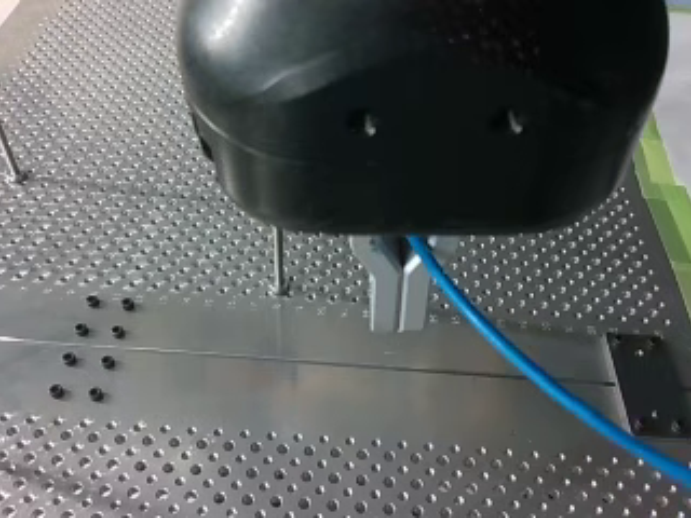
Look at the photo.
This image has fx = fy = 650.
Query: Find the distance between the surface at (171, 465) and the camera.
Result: 47.7 cm
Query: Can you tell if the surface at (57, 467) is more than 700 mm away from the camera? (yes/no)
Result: no
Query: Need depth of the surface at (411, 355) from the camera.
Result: 55.3 cm
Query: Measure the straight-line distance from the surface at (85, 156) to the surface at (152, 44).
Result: 23.4 cm
